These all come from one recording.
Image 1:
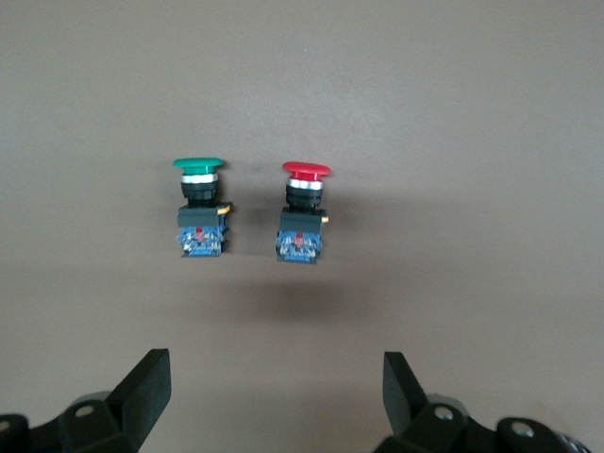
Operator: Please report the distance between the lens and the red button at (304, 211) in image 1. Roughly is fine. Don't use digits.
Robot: twenty-nine centimetres
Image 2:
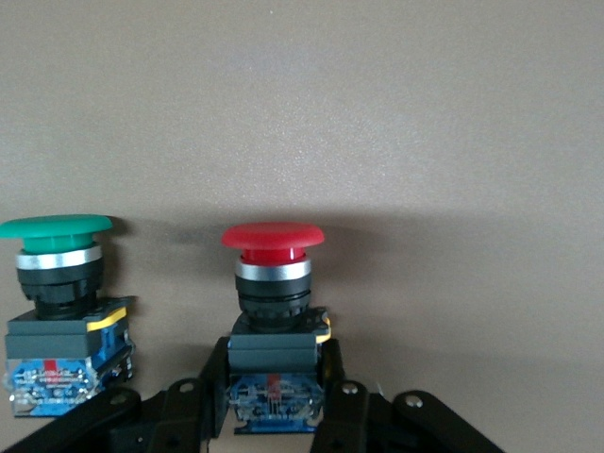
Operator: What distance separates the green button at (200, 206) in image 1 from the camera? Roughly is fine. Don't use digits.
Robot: twenty-nine centimetres
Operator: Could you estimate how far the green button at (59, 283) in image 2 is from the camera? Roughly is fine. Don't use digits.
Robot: fourteen centimetres
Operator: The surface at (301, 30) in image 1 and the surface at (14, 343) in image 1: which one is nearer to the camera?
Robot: the surface at (301, 30) in image 1
